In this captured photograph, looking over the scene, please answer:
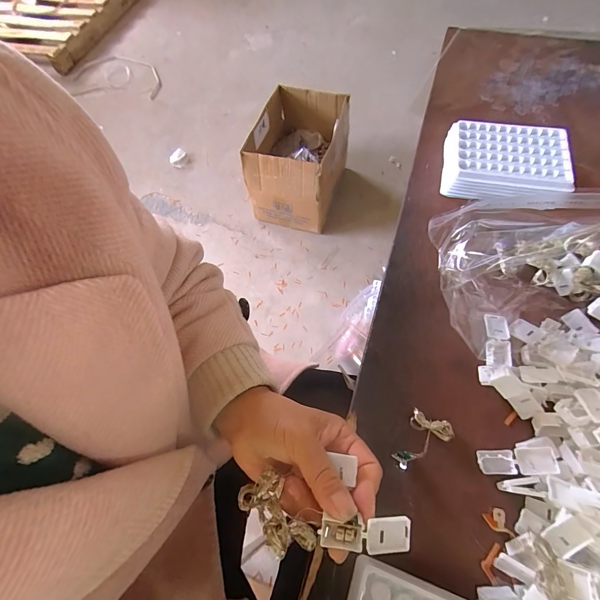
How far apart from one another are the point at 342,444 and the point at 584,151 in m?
0.53

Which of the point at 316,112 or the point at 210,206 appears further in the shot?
the point at 210,206

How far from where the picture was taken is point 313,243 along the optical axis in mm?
1240

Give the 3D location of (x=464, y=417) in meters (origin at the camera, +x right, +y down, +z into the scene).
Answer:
(0.149, 0.106, 0.298)

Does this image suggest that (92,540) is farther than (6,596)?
Yes

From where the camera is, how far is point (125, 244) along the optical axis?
208 millimetres

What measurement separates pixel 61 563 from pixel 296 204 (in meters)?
1.08

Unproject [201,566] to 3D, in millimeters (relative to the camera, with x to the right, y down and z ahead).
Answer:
(-94, 254, 315)

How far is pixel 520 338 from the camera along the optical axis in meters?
0.32

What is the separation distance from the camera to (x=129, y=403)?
21.7cm

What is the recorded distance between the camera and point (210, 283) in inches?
14.06

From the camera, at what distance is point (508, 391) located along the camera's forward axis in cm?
28.3

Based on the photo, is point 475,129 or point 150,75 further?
point 150,75

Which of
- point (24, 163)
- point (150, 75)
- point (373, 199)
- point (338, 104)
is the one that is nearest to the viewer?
point (24, 163)

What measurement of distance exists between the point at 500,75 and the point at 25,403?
0.67 m

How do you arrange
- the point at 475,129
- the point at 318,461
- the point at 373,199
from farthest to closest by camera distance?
the point at 373,199
the point at 475,129
the point at 318,461

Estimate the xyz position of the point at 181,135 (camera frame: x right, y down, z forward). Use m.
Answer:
(-0.559, -0.775, 1.553)

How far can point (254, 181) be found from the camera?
1114mm

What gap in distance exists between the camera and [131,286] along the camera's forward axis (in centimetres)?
21.2

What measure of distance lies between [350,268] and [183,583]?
39.23 inches

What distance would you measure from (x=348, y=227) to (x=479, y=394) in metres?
1.05

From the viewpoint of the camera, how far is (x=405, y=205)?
1.320 feet

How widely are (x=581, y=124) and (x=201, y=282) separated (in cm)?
54.6
